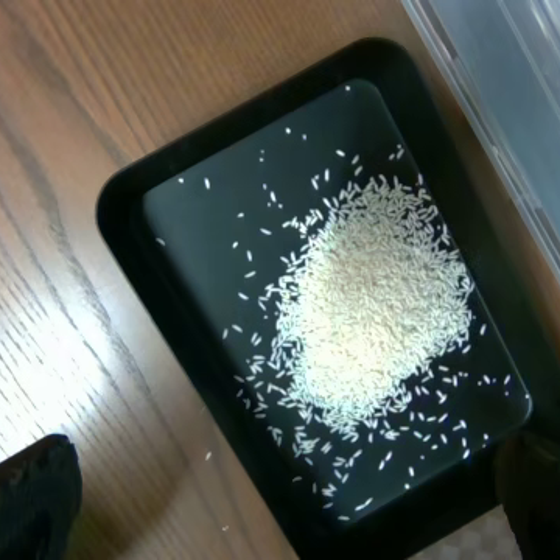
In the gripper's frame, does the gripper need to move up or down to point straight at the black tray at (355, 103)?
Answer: It's up.
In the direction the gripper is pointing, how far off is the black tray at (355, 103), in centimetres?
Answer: The black tray at (355, 103) is 24.5 cm ahead.
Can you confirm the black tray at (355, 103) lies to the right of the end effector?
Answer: Yep
